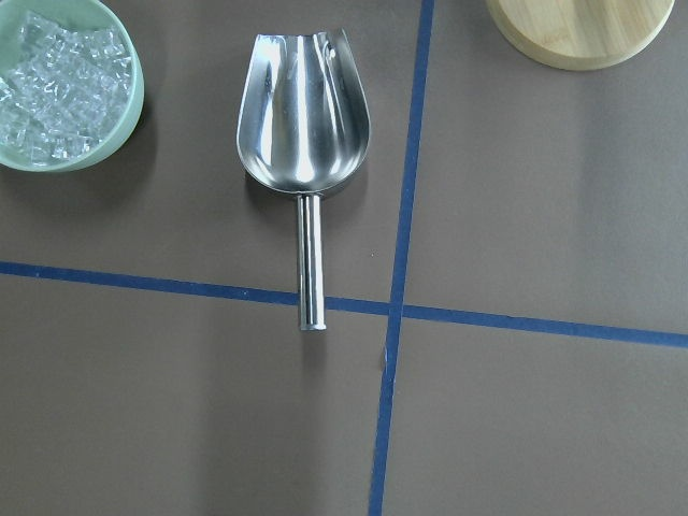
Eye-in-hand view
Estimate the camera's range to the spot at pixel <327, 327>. The depth is 388 mm.
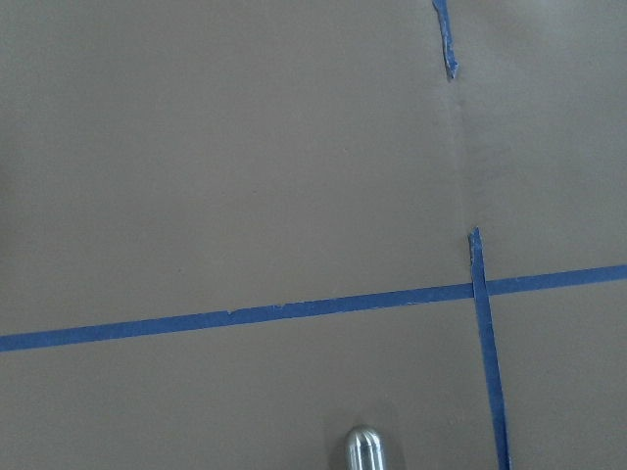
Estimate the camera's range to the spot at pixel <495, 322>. The depth is 304 mm.
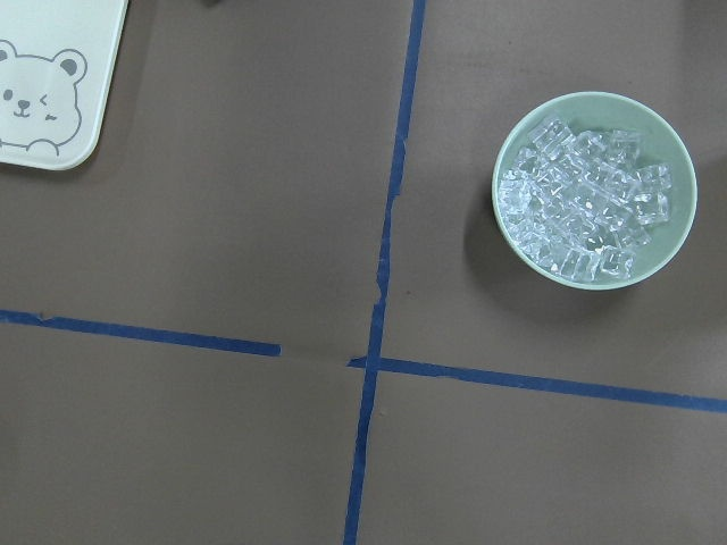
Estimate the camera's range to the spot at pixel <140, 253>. The depth is 420 mm.
